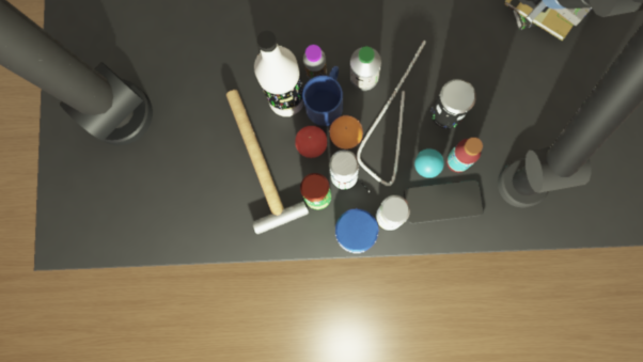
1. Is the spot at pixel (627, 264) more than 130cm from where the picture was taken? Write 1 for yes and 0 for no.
1
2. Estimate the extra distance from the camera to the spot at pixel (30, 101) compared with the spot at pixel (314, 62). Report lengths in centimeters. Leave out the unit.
94.8
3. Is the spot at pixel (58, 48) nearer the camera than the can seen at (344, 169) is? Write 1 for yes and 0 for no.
1
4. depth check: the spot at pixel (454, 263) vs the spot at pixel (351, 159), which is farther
spot at pixel (454, 263)
